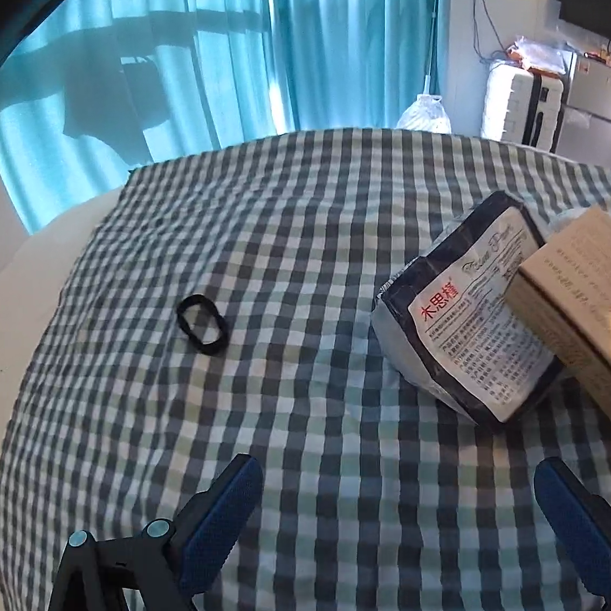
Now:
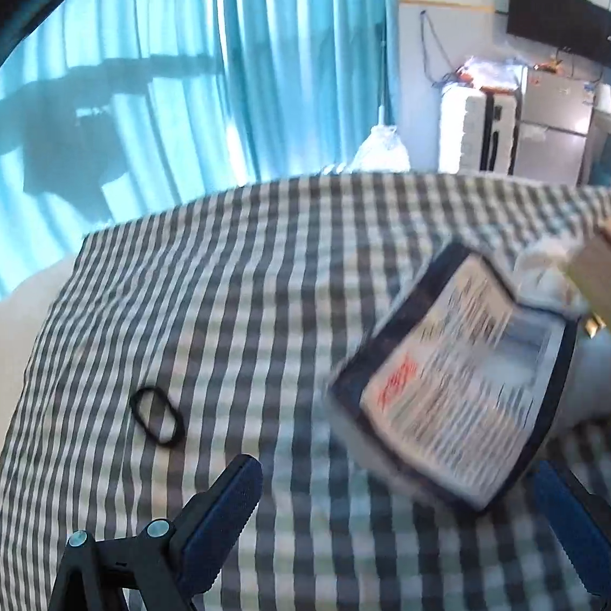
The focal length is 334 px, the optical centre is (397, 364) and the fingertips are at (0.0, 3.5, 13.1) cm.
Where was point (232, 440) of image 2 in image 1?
[274, 348]
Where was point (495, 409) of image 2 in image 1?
[521, 336]
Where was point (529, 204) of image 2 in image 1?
[566, 178]
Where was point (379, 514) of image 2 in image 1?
[407, 421]
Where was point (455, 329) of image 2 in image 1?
[493, 265]
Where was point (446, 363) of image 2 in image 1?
[482, 292]
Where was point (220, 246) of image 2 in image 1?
[273, 183]
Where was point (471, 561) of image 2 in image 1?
[486, 477]
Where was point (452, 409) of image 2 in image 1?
[484, 330]
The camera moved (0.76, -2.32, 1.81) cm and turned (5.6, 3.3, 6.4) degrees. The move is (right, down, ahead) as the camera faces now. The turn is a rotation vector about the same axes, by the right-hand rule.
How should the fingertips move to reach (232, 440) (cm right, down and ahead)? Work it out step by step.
Same point in image 1: (274, 348)
Lens distortion: too large to triangulate
Depth ≈ 15.6 cm
Right of the camera ≈ -8.7 cm
Down from the camera ≈ 4.0 cm
Offset = (right, down, depth) − fingertips = (-8.7, 4.0, 15.6) − (0.0, 3.5, 13.1) = (-8.7, 0.5, 2.5) cm
Is that point where the fingertips would close? no
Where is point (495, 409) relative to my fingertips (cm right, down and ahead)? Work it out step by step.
Same point in image 1: (521, 336)
Lens distortion: too large to triangulate
Depth ≈ 13.1 cm
Right of the camera ≈ 4.0 cm
Down from the camera ≈ 1.8 cm
Offset = (right, down, depth) − fingertips = (4.0, 1.8, 13.1) − (0.0, 3.5, 13.1) = (4.0, -1.7, 0.0) cm
Is that point where the fingertips would close? maybe
